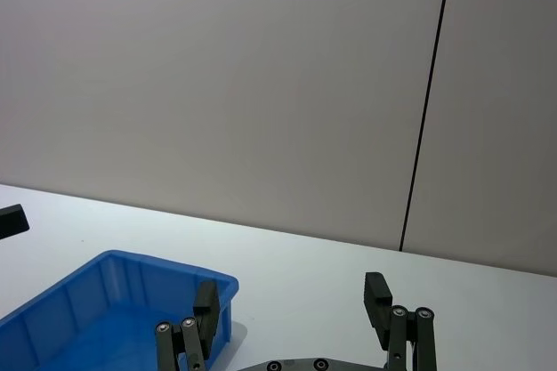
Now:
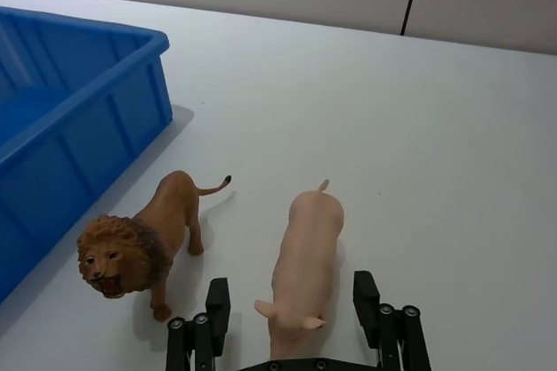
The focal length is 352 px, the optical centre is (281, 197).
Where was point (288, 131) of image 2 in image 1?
[323, 348]
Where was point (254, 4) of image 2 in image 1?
[284, 223]
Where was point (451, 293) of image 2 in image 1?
out of view
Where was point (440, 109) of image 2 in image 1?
[439, 325]
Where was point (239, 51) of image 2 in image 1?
[276, 267]
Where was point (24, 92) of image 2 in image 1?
[114, 307]
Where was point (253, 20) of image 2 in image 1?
[282, 236]
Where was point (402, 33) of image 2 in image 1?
[400, 248]
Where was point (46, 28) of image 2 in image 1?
[148, 268]
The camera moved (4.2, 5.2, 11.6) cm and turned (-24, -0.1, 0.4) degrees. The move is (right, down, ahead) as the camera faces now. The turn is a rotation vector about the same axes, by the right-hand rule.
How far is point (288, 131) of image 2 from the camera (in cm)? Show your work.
Match in image 1: (323, 348)
Lens distortion: small
Corrected for the turn = (323, 348) rotated by (24, 0.1, -0.4) degrees = (321, 192)
Shift in y = 192 - 131 = 61 px
Pixels from centre = 192 - 197 = -5 px
Depth = (focal length × move down - pixels from centre × move ahead) / shift = (352 × 5.2 - (-5) × 11.6) / 61 = (1830.4 - (-58)) / 61 = 1888.4 / 61 = 31.0 cm
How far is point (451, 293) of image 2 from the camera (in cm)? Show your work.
Match in image 1: out of view, so can't triangulate
Estimated depth ≈ 19.8 cm
